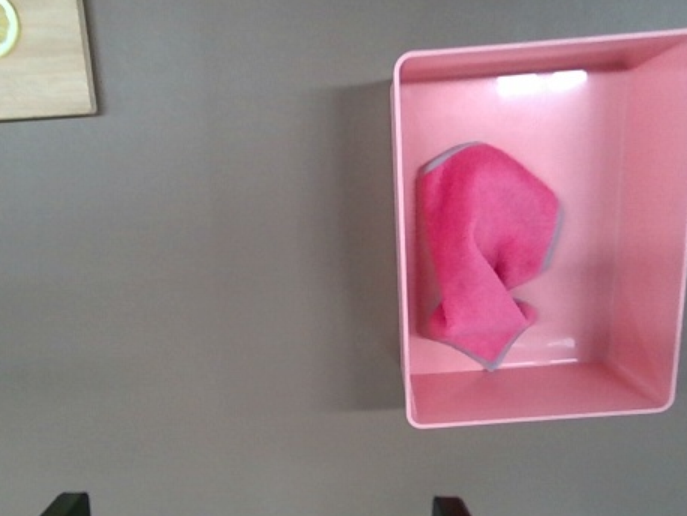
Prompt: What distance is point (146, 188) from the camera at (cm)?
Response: Around 56.9 centimetres.

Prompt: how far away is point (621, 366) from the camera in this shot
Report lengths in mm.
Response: Around 605 millimetres.

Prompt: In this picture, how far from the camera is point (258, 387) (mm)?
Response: Around 616 millimetres.

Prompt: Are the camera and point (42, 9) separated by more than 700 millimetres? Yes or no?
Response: No.

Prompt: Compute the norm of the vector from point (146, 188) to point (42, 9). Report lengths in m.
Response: Around 0.180 metres.

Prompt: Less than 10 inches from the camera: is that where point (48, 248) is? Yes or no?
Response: No.

